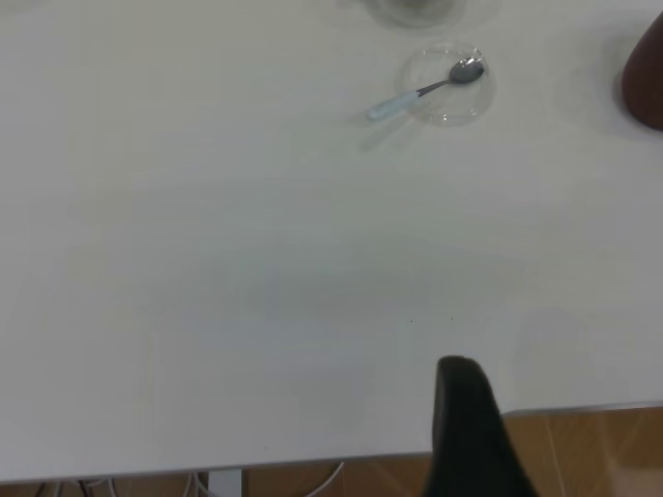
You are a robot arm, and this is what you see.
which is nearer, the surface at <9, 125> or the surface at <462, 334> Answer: The surface at <462, 334>.
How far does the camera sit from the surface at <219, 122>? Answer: Approx. 56.6 cm.
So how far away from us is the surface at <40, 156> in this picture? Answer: Approx. 55.1 cm.
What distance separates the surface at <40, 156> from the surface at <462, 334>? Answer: Approx. 38.5 cm.
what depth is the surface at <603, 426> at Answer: Approx. 116.1 cm.
